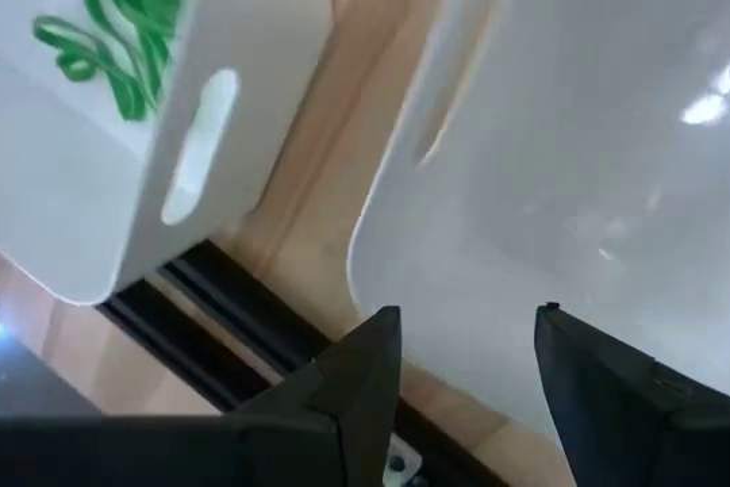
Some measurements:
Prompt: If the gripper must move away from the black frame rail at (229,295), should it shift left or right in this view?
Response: right

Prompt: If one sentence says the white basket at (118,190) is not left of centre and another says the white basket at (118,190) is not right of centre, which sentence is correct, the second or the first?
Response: the second

